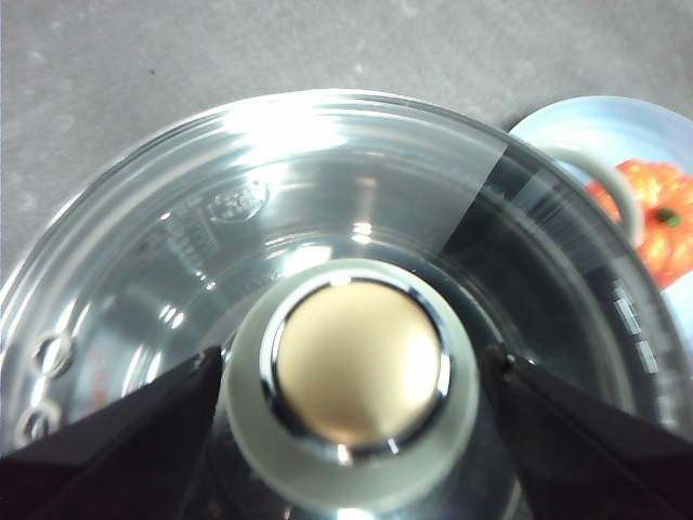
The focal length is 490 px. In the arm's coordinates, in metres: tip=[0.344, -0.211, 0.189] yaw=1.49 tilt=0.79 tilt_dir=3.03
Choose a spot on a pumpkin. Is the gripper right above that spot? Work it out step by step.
Pumpkin: pixel (663, 189)
Going straight down, the gripper lands at: (354, 360)
Offset right in the image ≈ 0.188 m
Offset up in the image ≈ 0.130 m
Image right, in the arm's axes = (cos(yaw), sin(yaw)) = (cos(1.49), sin(1.49)) = (0.081, 0.997)
Image up, in the arm's axes = (-sin(yaw), cos(yaw)) = (-0.997, 0.081)
Move = offset right * image right + offset up * image up = 0.188 * (0.081, 0.997) + 0.130 * (-0.997, 0.081) = (-0.114, 0.198) m
New position = tip + move = (0.344, -0.211) + (-0.114, 0.198) = (0.230, -0.013) m
Distance to move = sqrt((-0.114)^2 + 0.198^2) = 0.228 m
Lined up (within 0.02 m)? 0.228 >= 0.02, so no
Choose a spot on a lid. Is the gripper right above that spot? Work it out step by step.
Lid: pixel (232, 208)
Going straight down, the gripper lands at: (354, 360)
Offset right in the image ≈ -0.050 m
Offset up in the image ≈ 0.078 m
Image right, in the arm's axes = (cos(yaw), sin(yaw)) = (cos(1.49), sin(1.49)) = (0.081, 0.997)
Image up, in the arm's axes = (-sin(yaw), cos(yaw)) = (-0.997, 0.081)
Move = offset right * image right + offset up * image up = -0.050 * (0.081, 0.997) + 0.078 * (-0.997, 0.081) = (-0.082, -0.044) m
New position = tip + move = (0.344, -0.211) + (-0.082, -0.044) = (0.262, -0.255) m
Distance to move = sqrt((-0.082)^2 + (-0.044)^2) = 0.093 m
Lined up (within 0.02 m)? 0.093 >= 0.02, so no
